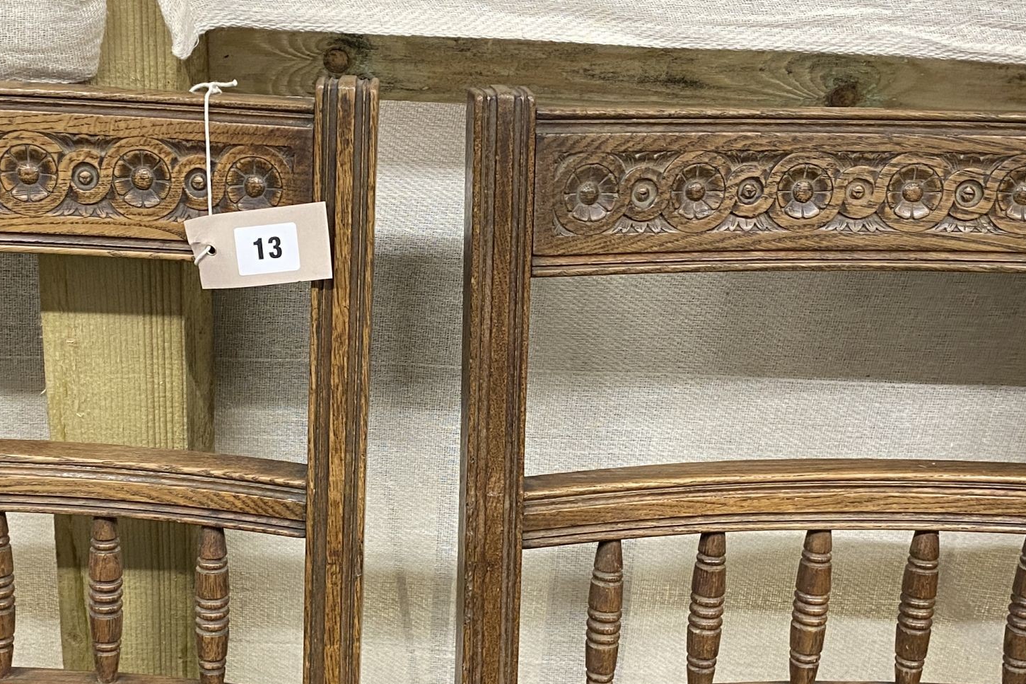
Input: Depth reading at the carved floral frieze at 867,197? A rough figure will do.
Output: ~886 mm.
